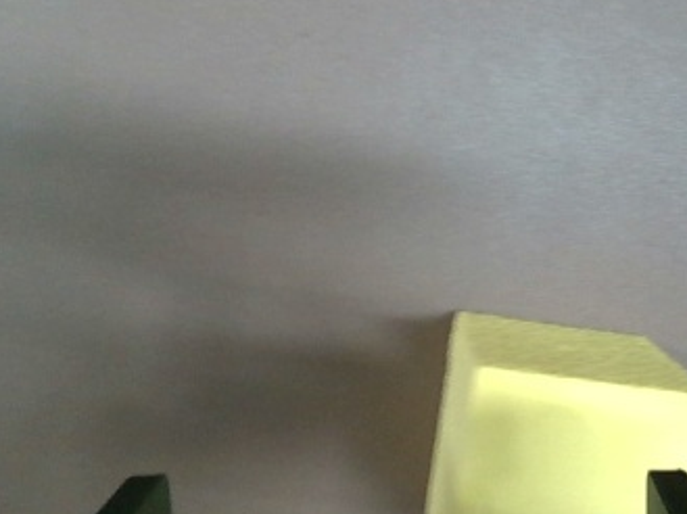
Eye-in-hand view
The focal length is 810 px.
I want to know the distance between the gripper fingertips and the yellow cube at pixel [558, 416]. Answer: approx 43 mm
